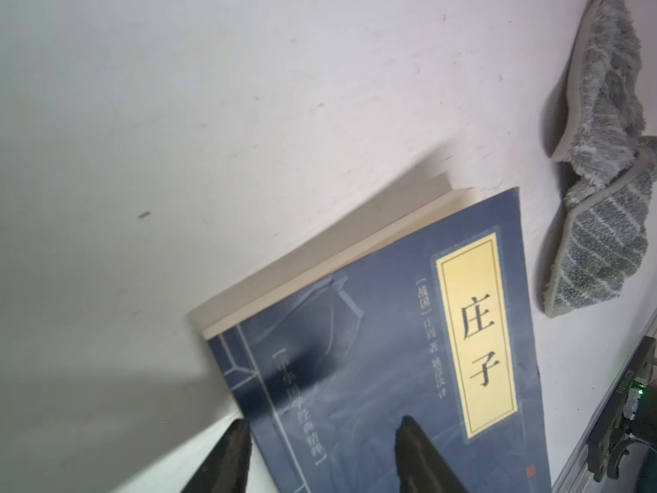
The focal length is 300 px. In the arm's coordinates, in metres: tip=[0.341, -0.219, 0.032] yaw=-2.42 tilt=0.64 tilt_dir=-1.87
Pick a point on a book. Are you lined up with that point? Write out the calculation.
Book: at (396, 331)
Going straight down, the gripper lands at: (299, 402)
Error right in the image ≈ 0.039 m
Error up in the image ≈ 0.020 m
Image right, in the arm's axes = (cos(yaw), sin(yaw)) = (cos(-2.42), sin(-2.42)) = (-0.751, -0.661)
Image up, in the arm's axes = (-sin(yaw), cos(yaw)) = (0.661, -0.751)
Move = error right × image right + error up × image up = 0.039 × (-0.751, -0.661) + 0.020 × (0.661, -0.751) = (-0.016, -0.041) m
Target = tip + move = (0.341, -0.219) + (-0.016, -0.041) = (0.325, -0.260) m
Distance to move = √((-0.016)² + (-0.041)²) = 0.044 m
Lined up (within 0.02 m)? 0.044 ≥ 0.02, so no
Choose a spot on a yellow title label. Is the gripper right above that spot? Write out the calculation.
Yellow title label: at (468, 269)
Going straight down, the gripper lands at: (299, 402)
Error right in the image ≈ 0.068 m
Error up in the image ≈ 0.043 m
Image right, in the arm's axes = (cos(yaw), sin(yaw)) = (cos(-2.42), sin(-2.42)) = (-0.751, -0.661)
Image up, in the arm's axes = (-sin(yaw), cos(yaw)) = (0.661, -0.751)
Move = error right × image right + error up × image up = 0.068 × (-0.751, -0.661) + 0.043 × (0.661, -0.751) = (-0.023, -0.077) m
Target = tip + move = (0.341, -0.219) + (-0.023, -0.077) = (0.318, -0.296) m
Distance to move = √((-0.023)² + (-0.077)²) = 0.080 m
Lined up (within 0.02 m)? 0.080 ≥ 0.02, so no
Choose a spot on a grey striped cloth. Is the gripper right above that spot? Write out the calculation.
Grey striped cloth: at (604, 242)
Going straight down, the gripper lands at: (299, 402)
Error right in the image ≈ 0.252 m
Error up in the image ≈ 0.042 m
Image right, in the arm's axes = (cos(yaw), sin(yaw)) = (cos(-2.42), sin(-2.42)) = (-0.751, -0.661)
Image up, in the arm's axes = (-sin(yaw), cos(yaw)) = (0.661, -0.751)
Move = error right × image right + error up × image up = 0.252 × (-0.751, -0.661) + 0.042 × (0.661, -0.751) = (-0.161, -0.198) m
Target = tip + move = (0.341, -0.219) + (-0.161, -0.198) = (0.180, -0.417) m
Distance to move = √((-0.161)² + (-0.198)²) = 0.255 m
Lined up (within 0.02 m)? 0.255 ≥ 0.02, so no
